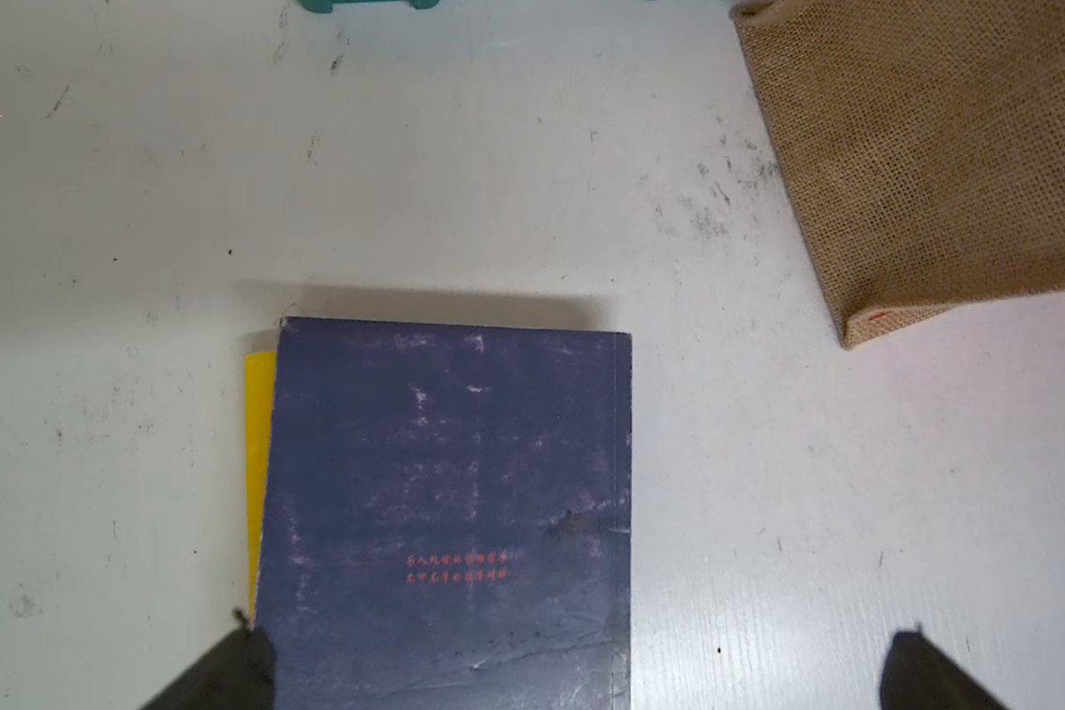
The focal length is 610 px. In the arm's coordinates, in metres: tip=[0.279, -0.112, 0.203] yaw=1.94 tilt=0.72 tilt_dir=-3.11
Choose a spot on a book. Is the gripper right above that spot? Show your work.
Book: at (443, 572)
Spot straight below the gripper: (468, 533)
Error right in the image ≈ -0.009 m
Error up in the image ≈ -0.014 m
Image right, in the arm's axes = (cos(yaw), sin(yaw)) = (cos(1.94), sin(1.94)) = (-0.361, 0.933)
Image up, in the arm's axes = (-sin(yaw), cos(yaw)) = (-0.933, -0.361)
Move = error right × image right + error up × image up = -0.009 × (-0.361, 0.933) + (-0.014) × (-0.933, -0.361) = (0.016, -0.003) m
Goal = tip + move = (0.279, -0.112) + (0.016, -0.003) = (0.295, -0.115) m
Length of the move = √(0.016² + (-0.003)²) = 0.016 m
Lined up (within 0.02 m)? 0.016 < 0.02, so yes
